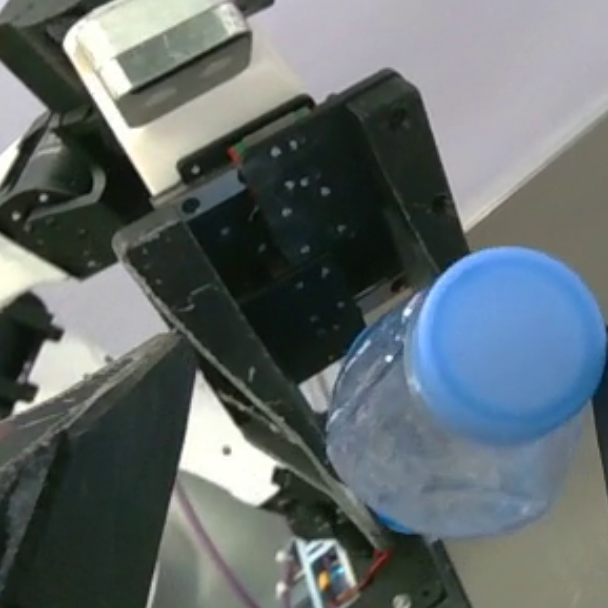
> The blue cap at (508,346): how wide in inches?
1.3
